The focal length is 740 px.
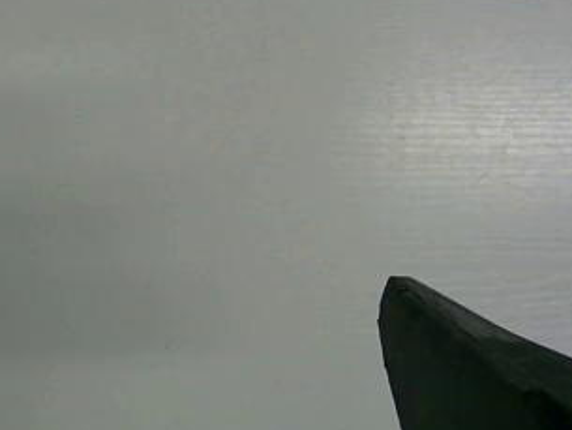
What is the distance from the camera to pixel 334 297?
1.202ft

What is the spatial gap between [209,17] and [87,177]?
0.099m

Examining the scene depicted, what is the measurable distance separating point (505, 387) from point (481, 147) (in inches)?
10.93

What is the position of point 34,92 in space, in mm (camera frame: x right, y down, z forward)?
(-126, -61, 354)

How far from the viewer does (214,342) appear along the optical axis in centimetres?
36.7

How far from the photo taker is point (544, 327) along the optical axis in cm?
37.0

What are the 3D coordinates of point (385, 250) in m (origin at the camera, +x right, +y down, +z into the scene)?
(0.047, 0.017, 0.365)

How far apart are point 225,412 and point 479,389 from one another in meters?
0.283

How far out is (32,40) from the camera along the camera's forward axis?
35.1cm

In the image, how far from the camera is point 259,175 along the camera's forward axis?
0.360 metres

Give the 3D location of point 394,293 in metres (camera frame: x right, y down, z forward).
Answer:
(0.020, 0.015, 0.146)

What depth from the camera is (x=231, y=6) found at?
0.352m

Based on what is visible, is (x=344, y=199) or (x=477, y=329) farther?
(x=344, y=199)

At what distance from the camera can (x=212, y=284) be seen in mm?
365

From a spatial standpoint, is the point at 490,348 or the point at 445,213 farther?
the point at 445,213

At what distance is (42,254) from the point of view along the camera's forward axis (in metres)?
0.361

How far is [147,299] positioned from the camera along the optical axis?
0.365m

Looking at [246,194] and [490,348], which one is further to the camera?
[246,194]

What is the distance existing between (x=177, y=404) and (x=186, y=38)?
183 mm

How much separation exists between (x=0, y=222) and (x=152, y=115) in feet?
0.313

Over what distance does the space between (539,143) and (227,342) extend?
0.579 ft
